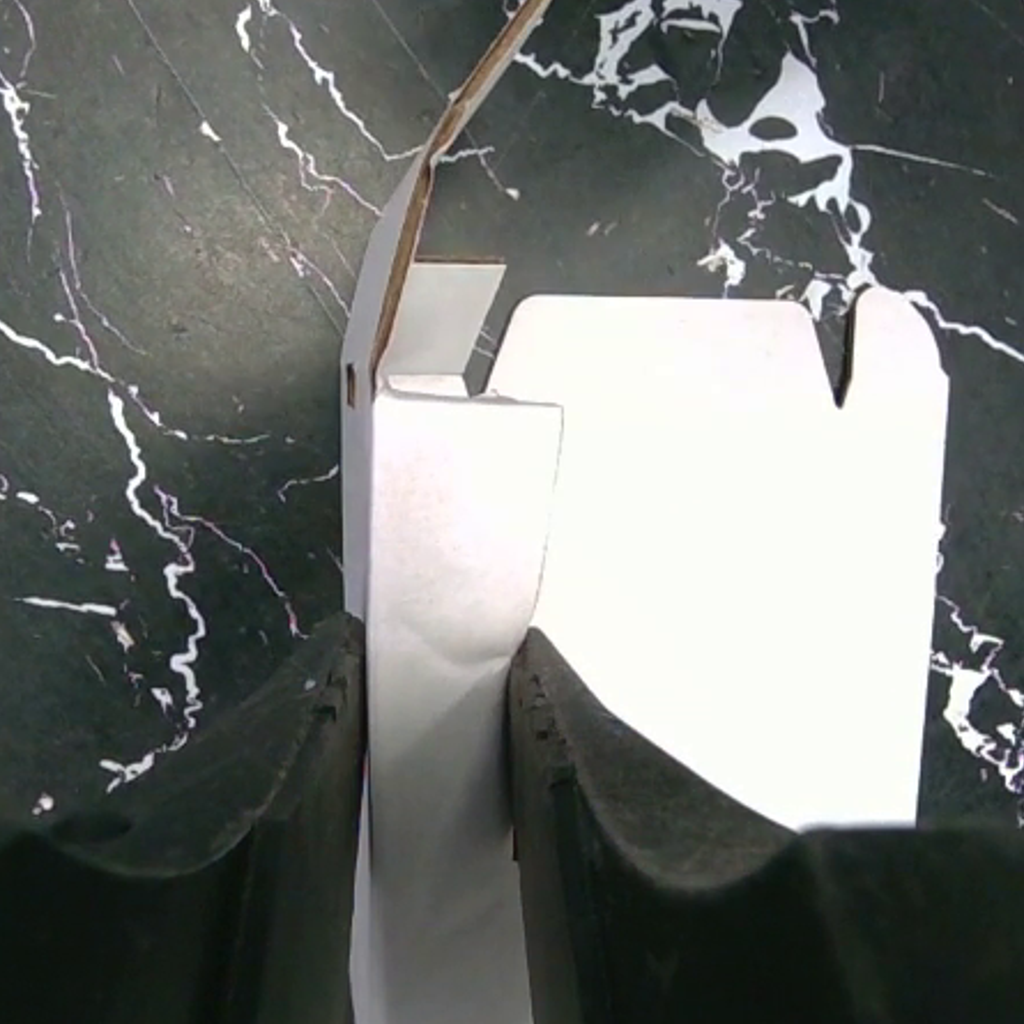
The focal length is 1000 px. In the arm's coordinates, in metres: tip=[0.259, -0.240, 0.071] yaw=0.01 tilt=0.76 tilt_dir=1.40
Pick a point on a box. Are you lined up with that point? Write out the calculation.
Box: pixel (742, 576)
Spot straight below the gripper: (438, 631)
Offset right in the picture ~ 0.074 m
Offset up in the picture ~ -0.004 m
Picture right, in the arm's axes = (cos(yaw), sin(yaw)) = (cos(0.01), sin(0.01)) = (1.000, 0.010)
Picture up, in the arm's axes = (-sin(yaw), cos(yaw)) = (-0.010, 1.000)
Move = offset right * picture right + offset up * picture up = 0.074 * (1.000, 0.010) + (-0.004) * (-0.010, 1.000) = (0.074, -0.003) m
New position = tip + move = (0.259, -0.240) + (0.074, -0.003) = (0.333, -0.243) m
Distance to move = sqrt(0.074**2 + (-0.003)**2) = 0.074 m
Lined up (within 0.02 m)? 0.074 >= 0.02, so no
